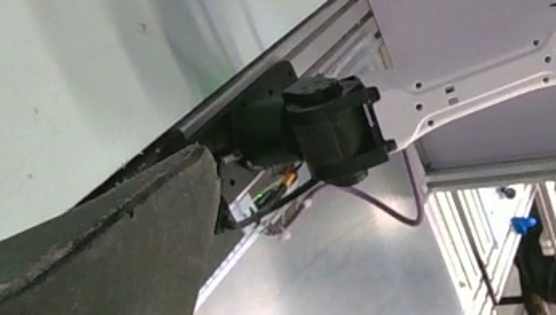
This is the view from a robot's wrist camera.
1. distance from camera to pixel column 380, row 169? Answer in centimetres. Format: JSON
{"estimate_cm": 87.4}
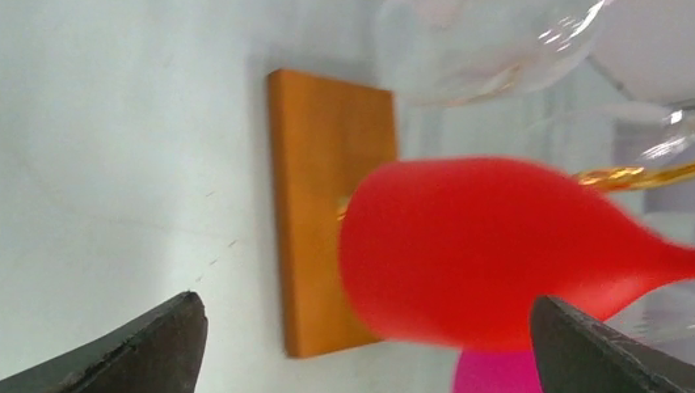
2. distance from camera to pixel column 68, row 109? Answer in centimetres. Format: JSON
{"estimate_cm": 33.8}
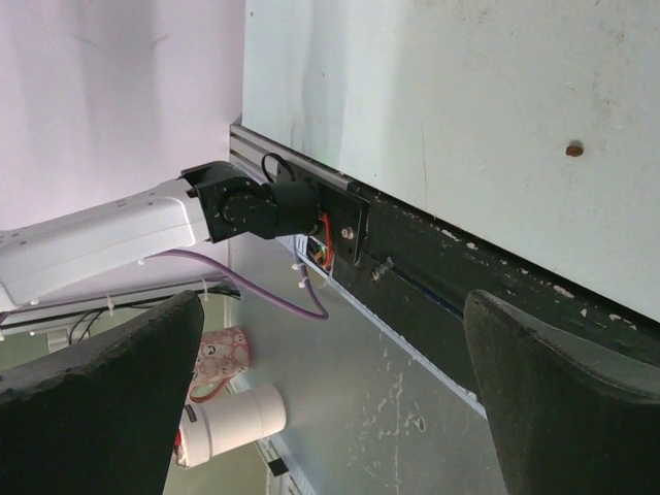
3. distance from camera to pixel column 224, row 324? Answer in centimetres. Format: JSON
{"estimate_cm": 92.7}
